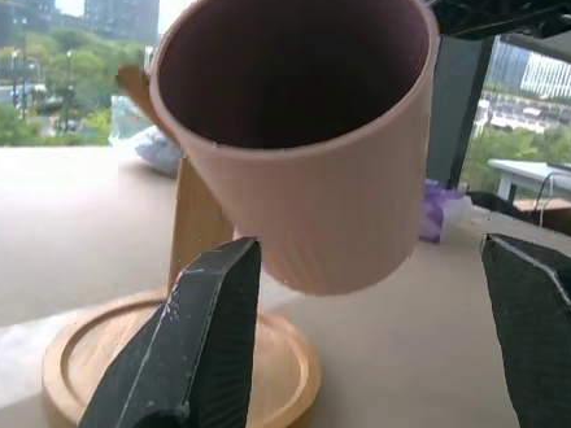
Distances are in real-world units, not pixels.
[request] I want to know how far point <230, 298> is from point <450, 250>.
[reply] Estimated: 20.5 inches.
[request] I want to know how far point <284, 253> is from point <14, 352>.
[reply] Estimated: 7.6 inches.
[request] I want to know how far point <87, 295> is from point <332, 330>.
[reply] Estimated: 6.5 inches.
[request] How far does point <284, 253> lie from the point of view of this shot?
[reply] I'd estimate 6.3 inches.
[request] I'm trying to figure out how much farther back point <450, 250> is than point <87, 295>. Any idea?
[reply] Close to 8.4 inches.
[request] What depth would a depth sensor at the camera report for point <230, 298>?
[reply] It's roughly 3.1 inches from the lens.
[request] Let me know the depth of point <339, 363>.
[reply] Depth: 12.0 inches.
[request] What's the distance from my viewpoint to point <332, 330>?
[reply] 13.5 inches.
